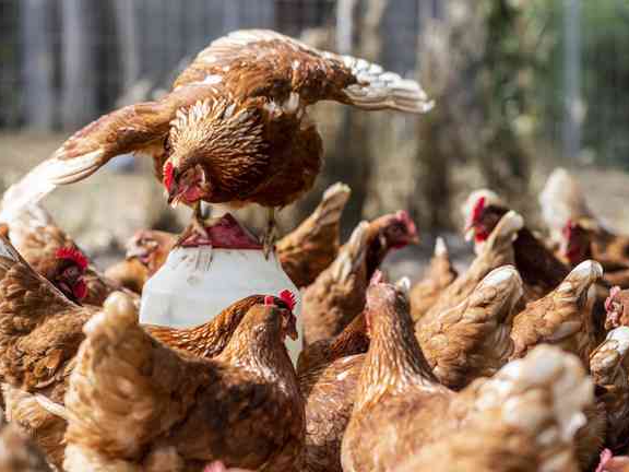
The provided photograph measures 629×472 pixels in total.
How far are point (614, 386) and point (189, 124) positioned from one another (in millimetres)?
1751

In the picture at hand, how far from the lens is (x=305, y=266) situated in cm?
546

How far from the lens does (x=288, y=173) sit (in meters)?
4.30

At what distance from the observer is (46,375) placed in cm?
383

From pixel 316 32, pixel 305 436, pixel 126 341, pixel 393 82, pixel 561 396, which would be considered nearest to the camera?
pixel 561 396

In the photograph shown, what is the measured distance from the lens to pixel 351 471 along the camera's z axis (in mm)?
3270

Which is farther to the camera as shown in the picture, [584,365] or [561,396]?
[584,365]

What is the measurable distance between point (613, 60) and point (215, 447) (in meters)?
12.5

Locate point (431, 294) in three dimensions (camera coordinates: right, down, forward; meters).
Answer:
(0.56, 0.28, 5.41)

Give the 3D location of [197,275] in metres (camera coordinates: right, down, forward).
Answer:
(-0.44, 0.15, 4.22)

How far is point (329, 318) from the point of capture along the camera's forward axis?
5.04m

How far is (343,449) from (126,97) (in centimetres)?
887

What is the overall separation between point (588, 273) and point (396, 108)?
1.24 meters

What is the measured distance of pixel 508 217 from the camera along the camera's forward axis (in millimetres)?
4963

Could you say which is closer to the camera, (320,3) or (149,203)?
(149,203)

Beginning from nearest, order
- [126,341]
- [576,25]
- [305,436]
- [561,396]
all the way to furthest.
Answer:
[561,396], [126,341], [305,436], [576,25]

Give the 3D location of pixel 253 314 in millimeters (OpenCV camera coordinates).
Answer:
(-191, 246, 3595)

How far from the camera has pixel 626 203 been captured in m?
12.5

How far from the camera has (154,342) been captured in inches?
122

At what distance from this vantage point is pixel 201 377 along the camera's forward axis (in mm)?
3256

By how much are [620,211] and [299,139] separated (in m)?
8.32

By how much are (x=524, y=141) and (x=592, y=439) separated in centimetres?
584

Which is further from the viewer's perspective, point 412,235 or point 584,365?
point 412,235
